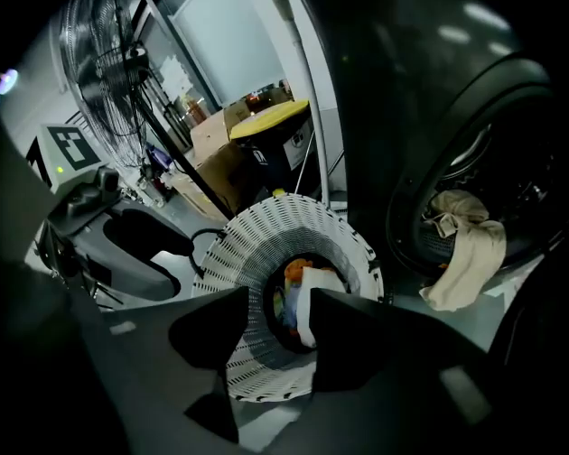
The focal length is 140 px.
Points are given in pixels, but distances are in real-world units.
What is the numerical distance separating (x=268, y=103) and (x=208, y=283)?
167.3cm

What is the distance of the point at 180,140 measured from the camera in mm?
1526

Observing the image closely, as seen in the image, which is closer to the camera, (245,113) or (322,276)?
(322,276)

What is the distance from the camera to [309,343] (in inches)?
12.57

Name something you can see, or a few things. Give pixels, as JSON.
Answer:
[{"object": "beige cloth", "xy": [468, 248]}]

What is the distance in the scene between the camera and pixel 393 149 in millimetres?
114

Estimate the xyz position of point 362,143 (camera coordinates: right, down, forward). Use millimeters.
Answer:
(88, -93, 127)

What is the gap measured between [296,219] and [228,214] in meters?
0.408

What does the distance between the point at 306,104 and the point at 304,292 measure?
0.836 m

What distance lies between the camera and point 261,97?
1.060m

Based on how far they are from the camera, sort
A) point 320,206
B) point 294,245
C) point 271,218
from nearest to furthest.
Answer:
point 320,206
point 271,218
point 294,245

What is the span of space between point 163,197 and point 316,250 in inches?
118.64

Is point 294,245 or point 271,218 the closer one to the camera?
point 271,218

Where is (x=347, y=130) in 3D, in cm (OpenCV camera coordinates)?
(6.9, -10.4, 12.2)

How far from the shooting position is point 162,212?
6.368 feet

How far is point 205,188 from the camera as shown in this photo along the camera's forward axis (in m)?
0.532

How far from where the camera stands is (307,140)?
66.7 cm

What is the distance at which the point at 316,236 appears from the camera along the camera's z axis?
1.450 ft
